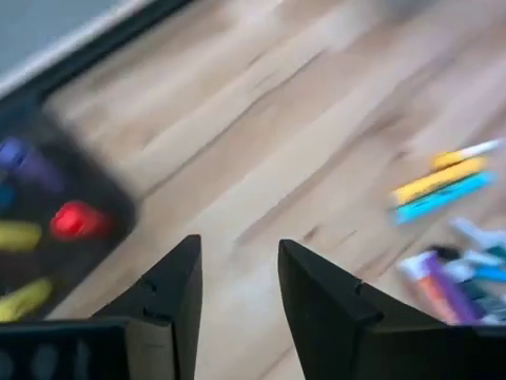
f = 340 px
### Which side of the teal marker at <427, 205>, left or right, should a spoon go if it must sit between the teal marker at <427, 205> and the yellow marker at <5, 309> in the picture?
left

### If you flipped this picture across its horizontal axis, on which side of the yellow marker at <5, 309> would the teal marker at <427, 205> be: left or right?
right

